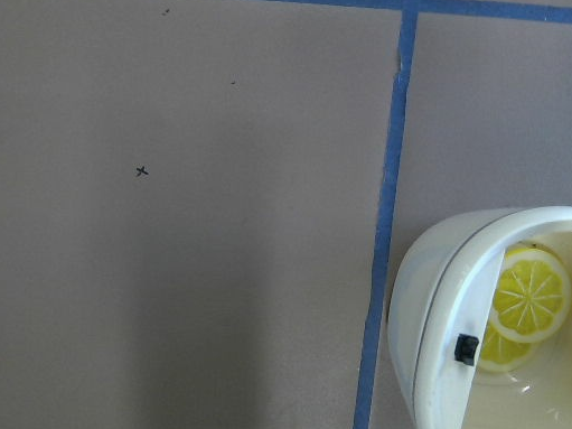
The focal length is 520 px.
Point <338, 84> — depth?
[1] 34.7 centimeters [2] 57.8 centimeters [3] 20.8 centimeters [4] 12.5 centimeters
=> 1
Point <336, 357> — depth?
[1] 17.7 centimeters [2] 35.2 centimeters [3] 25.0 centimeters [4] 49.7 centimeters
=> 2
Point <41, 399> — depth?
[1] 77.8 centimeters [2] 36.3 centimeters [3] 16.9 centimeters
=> 2
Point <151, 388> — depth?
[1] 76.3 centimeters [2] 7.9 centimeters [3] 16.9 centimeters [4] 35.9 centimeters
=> 4
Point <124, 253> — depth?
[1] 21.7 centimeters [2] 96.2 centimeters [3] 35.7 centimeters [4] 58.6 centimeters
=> 3
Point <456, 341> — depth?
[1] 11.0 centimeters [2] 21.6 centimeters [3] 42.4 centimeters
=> 2
